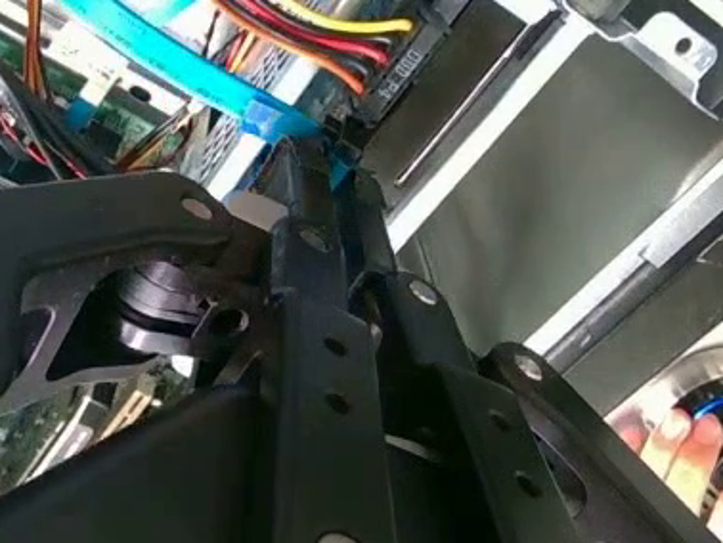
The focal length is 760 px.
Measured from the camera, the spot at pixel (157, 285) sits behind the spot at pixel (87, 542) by 4.3 cm.
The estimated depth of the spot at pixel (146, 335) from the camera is 10.5 cm.
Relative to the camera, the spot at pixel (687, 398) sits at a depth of 41.8 cm.
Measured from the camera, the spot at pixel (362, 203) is 14.7 cm away.
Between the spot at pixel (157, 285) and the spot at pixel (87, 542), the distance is 4.8 cm.
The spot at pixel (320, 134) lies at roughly 16.1 cm from the camera.
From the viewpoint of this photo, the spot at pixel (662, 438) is 41.4 cm away.
